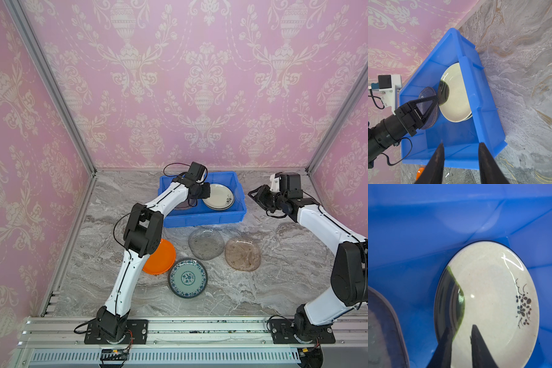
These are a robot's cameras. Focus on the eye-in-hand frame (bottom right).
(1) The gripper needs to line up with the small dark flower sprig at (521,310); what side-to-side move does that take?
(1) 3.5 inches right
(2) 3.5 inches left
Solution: 1
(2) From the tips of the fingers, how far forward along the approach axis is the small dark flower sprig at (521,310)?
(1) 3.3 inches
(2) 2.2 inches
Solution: 2
